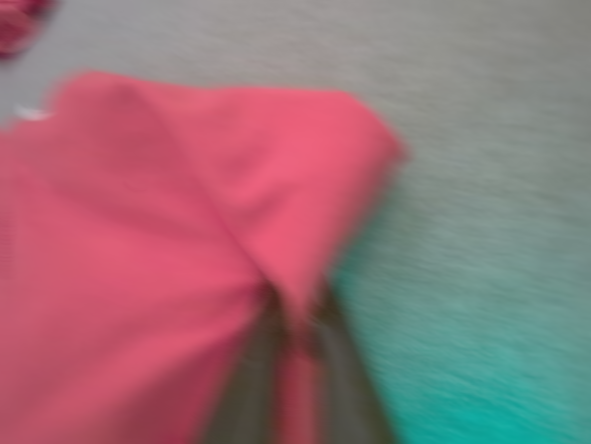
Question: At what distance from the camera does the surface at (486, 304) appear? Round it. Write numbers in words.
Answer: eight centimetres

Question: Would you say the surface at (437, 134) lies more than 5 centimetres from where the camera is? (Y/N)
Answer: Y

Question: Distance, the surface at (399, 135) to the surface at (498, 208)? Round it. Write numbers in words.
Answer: four centimetres

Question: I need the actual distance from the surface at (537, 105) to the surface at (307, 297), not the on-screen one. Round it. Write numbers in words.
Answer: nine centimetres

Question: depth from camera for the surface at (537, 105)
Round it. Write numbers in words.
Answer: nine centimetres

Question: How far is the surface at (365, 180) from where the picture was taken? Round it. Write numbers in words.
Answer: nine centimetres

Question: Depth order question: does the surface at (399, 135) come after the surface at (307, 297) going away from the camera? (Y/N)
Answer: Y

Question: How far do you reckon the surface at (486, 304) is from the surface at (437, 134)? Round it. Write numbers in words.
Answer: five centimetres

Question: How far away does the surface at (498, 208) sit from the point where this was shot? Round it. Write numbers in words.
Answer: nine centimetres

